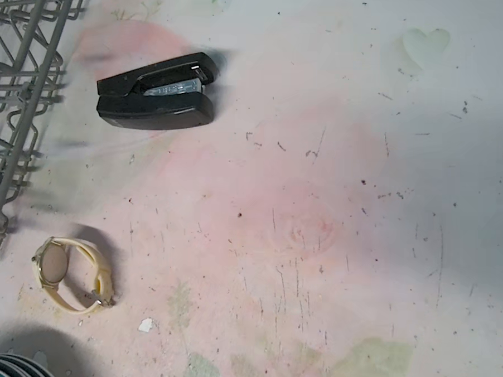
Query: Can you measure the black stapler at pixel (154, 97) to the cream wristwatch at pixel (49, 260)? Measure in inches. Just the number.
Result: 5.9
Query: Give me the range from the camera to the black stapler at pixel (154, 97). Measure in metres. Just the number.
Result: 0.311
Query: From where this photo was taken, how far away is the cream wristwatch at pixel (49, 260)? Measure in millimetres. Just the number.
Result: 305
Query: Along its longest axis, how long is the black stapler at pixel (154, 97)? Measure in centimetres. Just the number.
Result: 9.7
